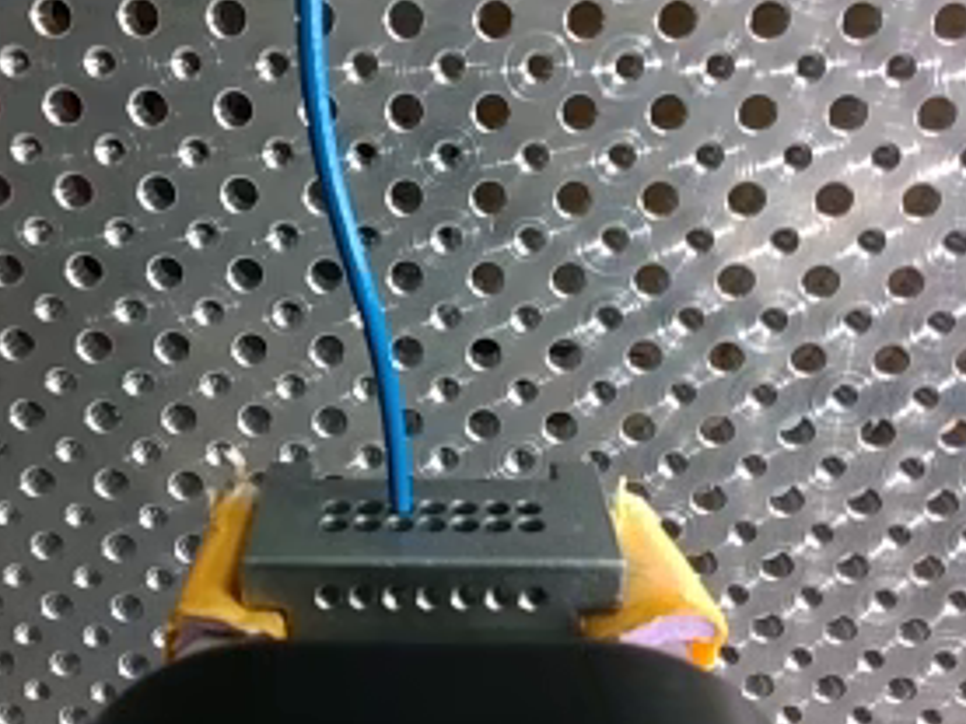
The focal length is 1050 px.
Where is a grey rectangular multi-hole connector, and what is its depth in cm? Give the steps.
Pixel: (491, 568)
Edges: (246, 552), (621, 552)
Size in pixels = 621 - 246 = 375 px
Physical size ≈ 4.1 cm
Distance from the camera = focal length * physical size / size in pixels = 1050 * 4.1 / 375 = 11.5 cm
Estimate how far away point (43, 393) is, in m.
0.28
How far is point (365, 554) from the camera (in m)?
0.11
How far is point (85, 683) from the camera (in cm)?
31.4
